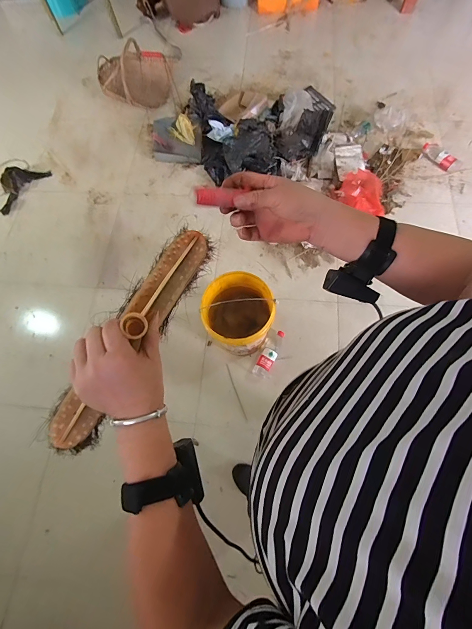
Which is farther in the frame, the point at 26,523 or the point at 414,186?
the point at 414,186

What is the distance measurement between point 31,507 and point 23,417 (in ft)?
1.105

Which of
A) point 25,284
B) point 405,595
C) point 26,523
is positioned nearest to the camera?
point 405,595

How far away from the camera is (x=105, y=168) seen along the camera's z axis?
5.362ft

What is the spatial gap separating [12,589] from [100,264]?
1.286 meters

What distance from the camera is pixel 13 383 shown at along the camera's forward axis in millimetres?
1299

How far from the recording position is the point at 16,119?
1.785 meters

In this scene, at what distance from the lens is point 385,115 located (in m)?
1.591

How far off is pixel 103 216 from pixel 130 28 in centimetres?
131.1

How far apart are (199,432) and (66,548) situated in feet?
2.143

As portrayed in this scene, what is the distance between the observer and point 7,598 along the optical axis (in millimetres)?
1044

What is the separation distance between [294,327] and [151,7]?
2.046 m

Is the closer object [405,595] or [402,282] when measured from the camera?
[405,595]

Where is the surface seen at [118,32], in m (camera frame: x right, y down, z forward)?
(-0.679, -1.632, 1.789)

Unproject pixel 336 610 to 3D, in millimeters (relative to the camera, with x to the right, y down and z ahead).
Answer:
(54, 158, 162)

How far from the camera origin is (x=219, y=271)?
1422mm

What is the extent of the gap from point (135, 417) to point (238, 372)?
96.7 centimetres

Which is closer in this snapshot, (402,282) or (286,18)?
(402,282)

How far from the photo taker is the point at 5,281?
1.462 meters

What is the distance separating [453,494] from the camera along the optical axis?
15.8cm

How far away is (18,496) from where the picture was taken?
1158mm

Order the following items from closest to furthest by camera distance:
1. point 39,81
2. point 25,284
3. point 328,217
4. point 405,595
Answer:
point 405,595, point 328,217, point 25,284, point 39,81

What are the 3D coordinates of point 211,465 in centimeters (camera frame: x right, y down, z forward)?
(-9.1, 56.6, 114.4)
